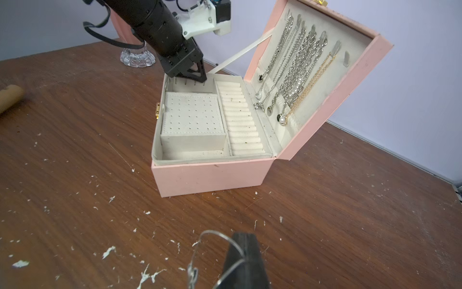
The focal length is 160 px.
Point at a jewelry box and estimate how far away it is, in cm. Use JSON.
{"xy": [220, 141], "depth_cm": 28.3}
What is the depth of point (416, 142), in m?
0.443
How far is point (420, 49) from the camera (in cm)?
35.1
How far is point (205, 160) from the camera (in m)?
0.232
